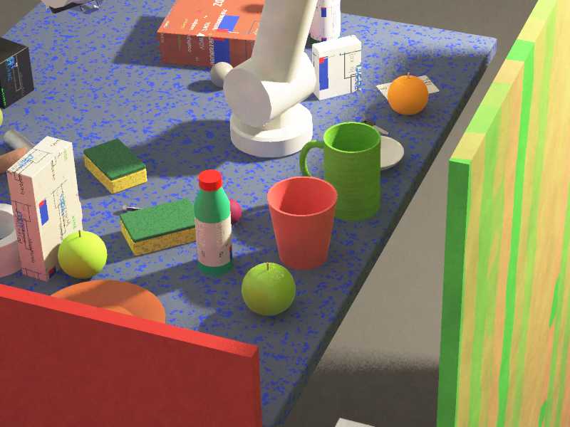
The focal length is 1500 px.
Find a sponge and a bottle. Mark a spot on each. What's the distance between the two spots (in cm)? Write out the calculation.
Sponge: pixel (115, 166), depth ≈ 214.8 cm
Bottle: pixel (213, 225), depth ≈ 193.4 cm
Offset in the image plane ≈ 17.2 cm
Depth offset = 214.8 − 193.4 = 21.4 cm
Straight-line distance = √(offset in the image plane² + depth offset²) = √(17.2² + 21.4²) = 27.5 cm
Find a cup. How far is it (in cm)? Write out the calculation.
Position in the image: (297, 230)
Opposite edges: (302, 176), (302, 269)
Size in the image = 269 − 176 = 93 px
True size ≈ 12.3 cm
Depth = focal length × true size ÷ size in the image = 1500 × 12.3 ÷ 93 = 198.4 cm
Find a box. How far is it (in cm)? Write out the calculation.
Position in the image: (44, 205)
Opposite edges: (37, 144), (53, 274)
Size in the image = √((53 − 37)² + (274 − 144)²) = 131 px
True size ≈ 17.7 cm
Depth = focal length × true size ÷ size in the image = 1500 × 17.7 ÷ 131 = 202.7 cm
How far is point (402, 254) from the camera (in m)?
3.132
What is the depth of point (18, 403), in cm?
178.5
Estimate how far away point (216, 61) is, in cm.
242.4
